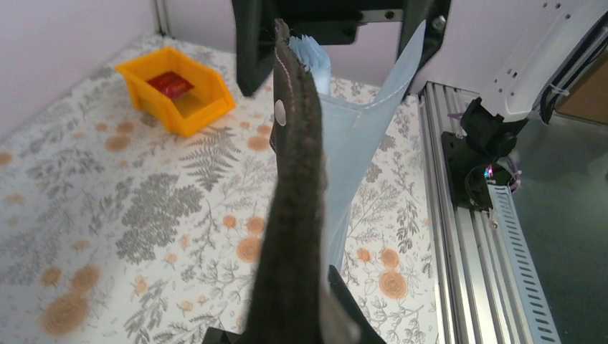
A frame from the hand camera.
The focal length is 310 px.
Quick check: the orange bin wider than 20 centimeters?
no

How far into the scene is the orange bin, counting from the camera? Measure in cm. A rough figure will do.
about 61 centimeters

